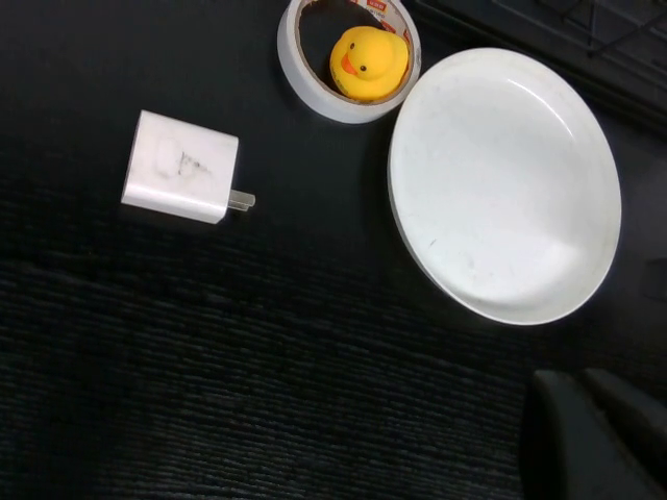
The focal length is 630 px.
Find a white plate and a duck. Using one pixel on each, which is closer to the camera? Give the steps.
White plate: at (505, 193), depth ≈ 45.9 cm
Duck: at (369, 57), depth ≈ 39.4 cm
Comparison: 39.4 < 45.9
Closer to the camera: duck
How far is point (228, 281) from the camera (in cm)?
36.7
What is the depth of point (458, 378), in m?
0.416
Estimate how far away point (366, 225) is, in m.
0.410
